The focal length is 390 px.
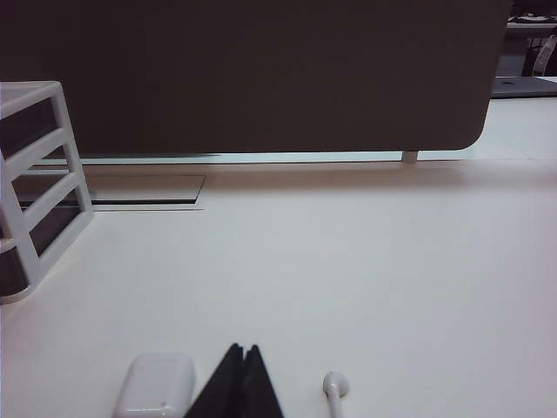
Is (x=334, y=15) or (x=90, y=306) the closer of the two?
(x=90, y=306)

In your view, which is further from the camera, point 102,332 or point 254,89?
point 254,89

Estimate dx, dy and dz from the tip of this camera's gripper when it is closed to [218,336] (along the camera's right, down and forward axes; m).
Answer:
(-0.043, 0.064, 0.217)

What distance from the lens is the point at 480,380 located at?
0.277 meters

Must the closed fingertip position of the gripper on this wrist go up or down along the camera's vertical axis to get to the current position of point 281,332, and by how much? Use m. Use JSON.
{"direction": "down", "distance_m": 0.062}

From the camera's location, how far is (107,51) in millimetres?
521

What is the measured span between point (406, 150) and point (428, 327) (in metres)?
0.339

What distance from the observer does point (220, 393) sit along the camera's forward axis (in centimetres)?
8.0

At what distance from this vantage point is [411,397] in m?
0.265

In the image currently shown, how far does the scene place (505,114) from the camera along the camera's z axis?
90.7cm

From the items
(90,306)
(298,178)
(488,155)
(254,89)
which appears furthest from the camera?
(488,155)

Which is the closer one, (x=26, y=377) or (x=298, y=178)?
(x=26, y=377)

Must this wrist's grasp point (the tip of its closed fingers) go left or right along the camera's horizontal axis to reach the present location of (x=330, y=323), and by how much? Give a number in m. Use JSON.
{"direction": "right", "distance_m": 0.047}

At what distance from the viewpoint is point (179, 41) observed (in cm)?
51.4

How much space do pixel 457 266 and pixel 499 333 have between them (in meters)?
0.090

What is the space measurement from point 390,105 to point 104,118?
0.407m

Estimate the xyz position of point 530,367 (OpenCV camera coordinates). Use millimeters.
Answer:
(179, 116, 286)

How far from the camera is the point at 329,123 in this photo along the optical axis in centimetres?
57.4

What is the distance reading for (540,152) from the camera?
68.3 cm

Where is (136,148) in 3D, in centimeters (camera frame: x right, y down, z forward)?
(-22.0, -8.9, 59.4)

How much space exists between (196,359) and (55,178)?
28.3cm

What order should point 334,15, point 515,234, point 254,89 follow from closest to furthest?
point 515,234, point 334,15, point 254,89

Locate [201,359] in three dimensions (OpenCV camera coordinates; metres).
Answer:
(-0.061, 0.112, 0.294)

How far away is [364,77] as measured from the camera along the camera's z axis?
1.767 feet

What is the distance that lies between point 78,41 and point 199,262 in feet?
1.130

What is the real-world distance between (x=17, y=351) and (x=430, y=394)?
0.302 meters

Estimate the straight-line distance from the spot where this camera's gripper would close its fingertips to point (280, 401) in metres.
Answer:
0.190
